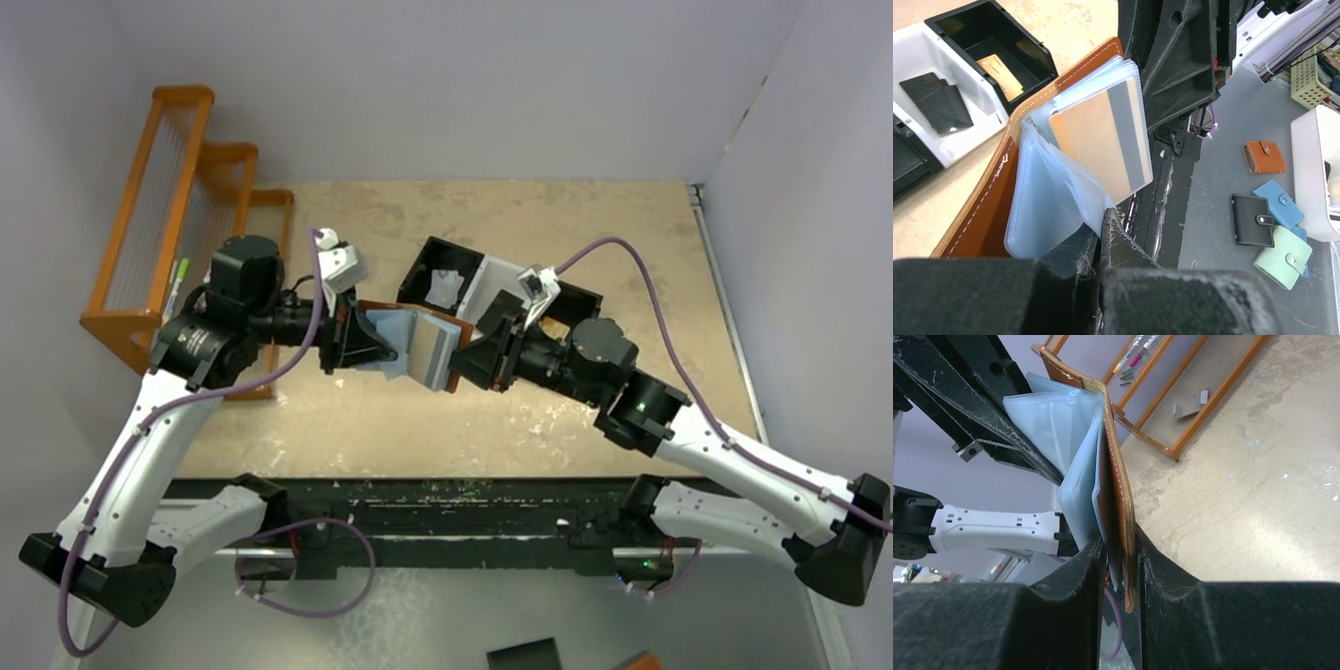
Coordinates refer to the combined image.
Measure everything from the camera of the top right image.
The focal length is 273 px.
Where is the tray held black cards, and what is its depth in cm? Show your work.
Position in the image: (936, 105)
Edges: (923, 113), (957, 88)
Apparent span = sqrt((957 - 923)^2 + (113 - 88)^2) = 42 px
True span: about 6.8 cm
Distance from the camera = focal length * true span / apparent span = 273 * 6.8 / 42 = 44.2 cm
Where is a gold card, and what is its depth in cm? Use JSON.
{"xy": [1001, 73], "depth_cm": 49.4}
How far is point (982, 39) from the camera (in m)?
0.504
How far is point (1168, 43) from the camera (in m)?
0.163
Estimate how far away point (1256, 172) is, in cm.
61.8
